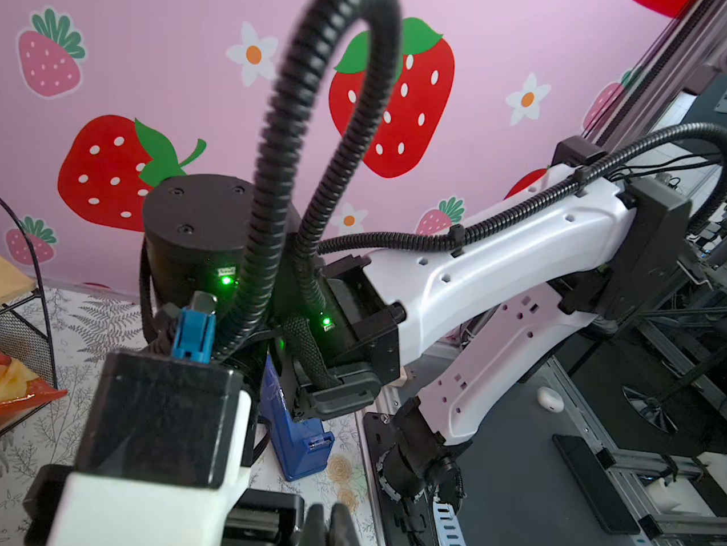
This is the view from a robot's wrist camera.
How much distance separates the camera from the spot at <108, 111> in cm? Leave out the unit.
48.4
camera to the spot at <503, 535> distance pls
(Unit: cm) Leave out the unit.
53.7
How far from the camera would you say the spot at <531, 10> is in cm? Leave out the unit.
51.7
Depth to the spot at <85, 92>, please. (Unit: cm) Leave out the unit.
46.8
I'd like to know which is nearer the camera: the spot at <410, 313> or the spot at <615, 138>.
spot at <410, 313>
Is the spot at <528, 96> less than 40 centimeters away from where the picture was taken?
Nope
